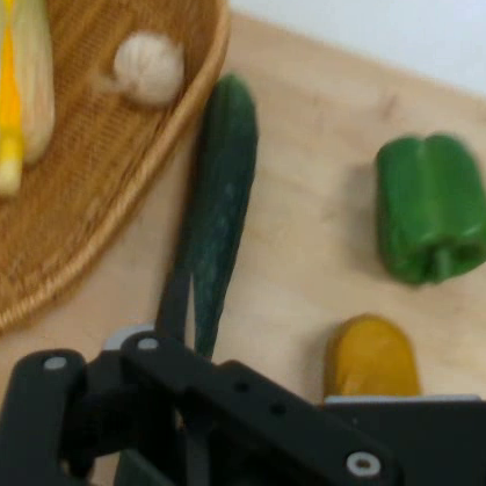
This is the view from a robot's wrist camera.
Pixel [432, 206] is 6 cm above the table.
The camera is 42 cm above the table.
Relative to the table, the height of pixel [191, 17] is 3 cm.
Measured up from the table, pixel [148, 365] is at 30 cm.
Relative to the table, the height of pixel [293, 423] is 31 cm.
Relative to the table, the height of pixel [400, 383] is 5 cm.
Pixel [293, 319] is 0 cm above the table.
